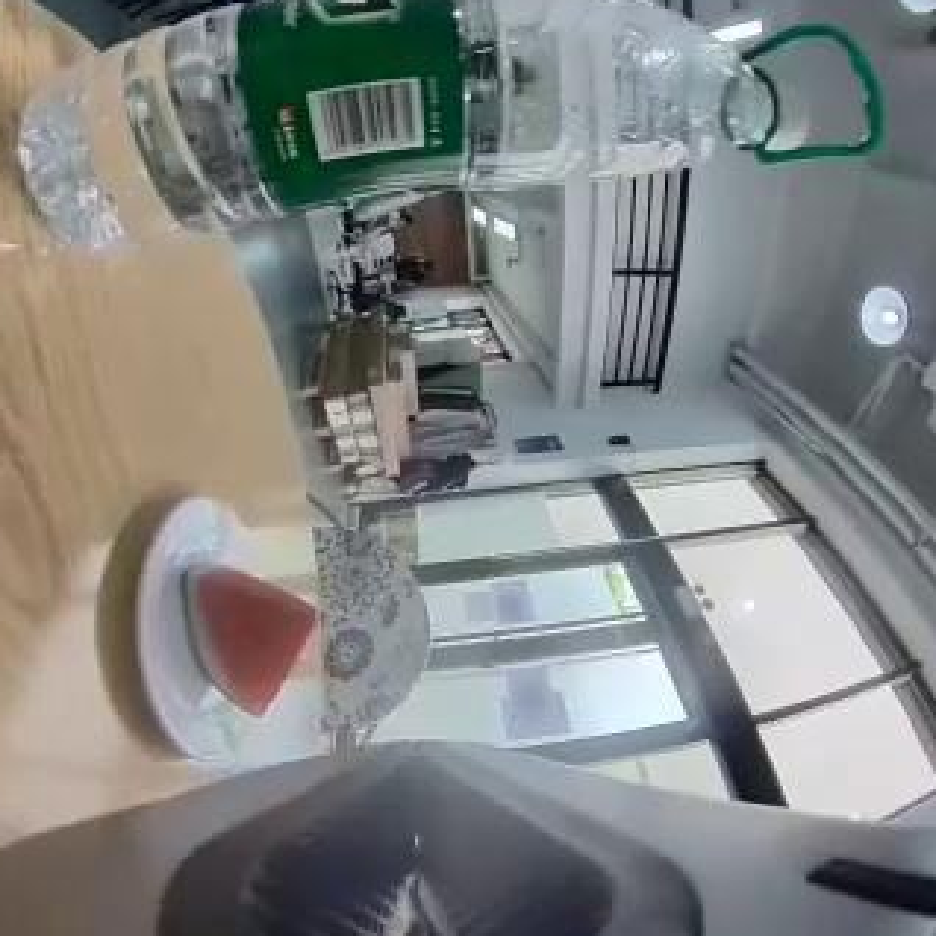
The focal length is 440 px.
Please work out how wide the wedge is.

6.9 cm

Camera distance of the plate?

17.8 cm

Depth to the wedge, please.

21.8 cm

